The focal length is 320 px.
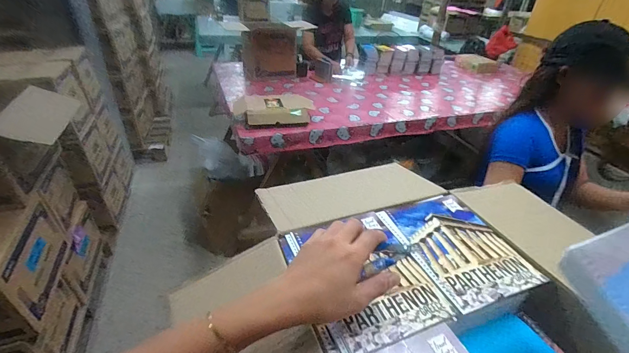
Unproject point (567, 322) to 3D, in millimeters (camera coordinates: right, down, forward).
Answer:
(337, 195, 427)

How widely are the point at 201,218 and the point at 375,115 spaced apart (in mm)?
1162

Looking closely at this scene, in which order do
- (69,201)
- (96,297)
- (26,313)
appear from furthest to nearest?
1. (96,297)
2. (69,201)
3. (26,313)

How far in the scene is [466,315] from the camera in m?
0.395

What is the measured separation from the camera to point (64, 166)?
5.057 feet

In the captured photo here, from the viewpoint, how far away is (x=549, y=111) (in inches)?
35.53

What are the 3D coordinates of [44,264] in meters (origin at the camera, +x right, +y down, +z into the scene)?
(-1.006, 0.328, 1.192)

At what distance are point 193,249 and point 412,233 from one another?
5.592ft

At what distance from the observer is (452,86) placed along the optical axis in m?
2.320

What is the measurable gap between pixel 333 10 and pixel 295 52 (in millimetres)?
573

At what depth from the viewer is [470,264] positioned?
1.501 feet

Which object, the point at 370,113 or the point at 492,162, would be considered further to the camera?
the point at 370,113

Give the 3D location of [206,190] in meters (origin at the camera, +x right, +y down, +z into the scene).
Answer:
(-0.631, 0.084, 1.869)

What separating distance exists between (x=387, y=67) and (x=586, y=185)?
1616 millimetres

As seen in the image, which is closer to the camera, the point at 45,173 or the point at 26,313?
the point at 26,313

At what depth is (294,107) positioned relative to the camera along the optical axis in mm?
1582

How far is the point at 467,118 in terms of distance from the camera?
1.819m

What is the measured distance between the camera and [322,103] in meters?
1.873

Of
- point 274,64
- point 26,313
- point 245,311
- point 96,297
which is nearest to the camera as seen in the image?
point 245,311

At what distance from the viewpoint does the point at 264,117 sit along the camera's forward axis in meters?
1.519

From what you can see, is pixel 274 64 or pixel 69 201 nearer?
pixel 69 201

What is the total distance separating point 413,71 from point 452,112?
784 mm

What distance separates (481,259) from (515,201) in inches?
7.49
